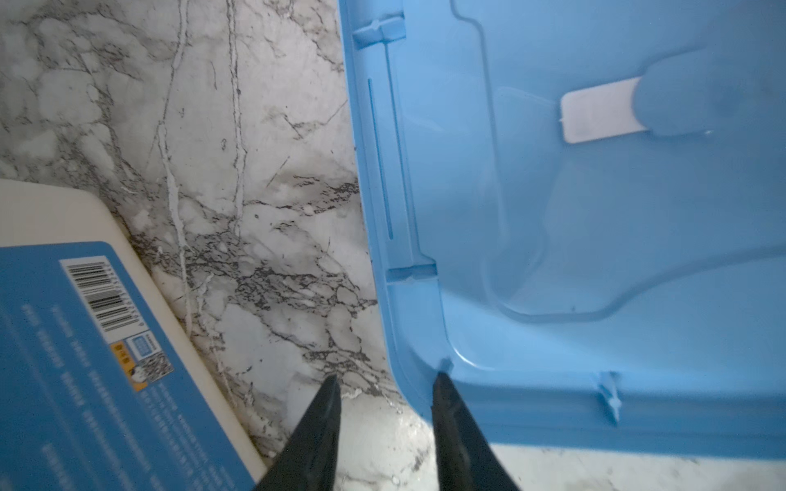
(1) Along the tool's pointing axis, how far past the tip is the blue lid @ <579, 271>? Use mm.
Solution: 34 mm.
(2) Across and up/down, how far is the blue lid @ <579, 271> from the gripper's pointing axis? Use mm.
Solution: 85 mm to the right; 23 mm up.
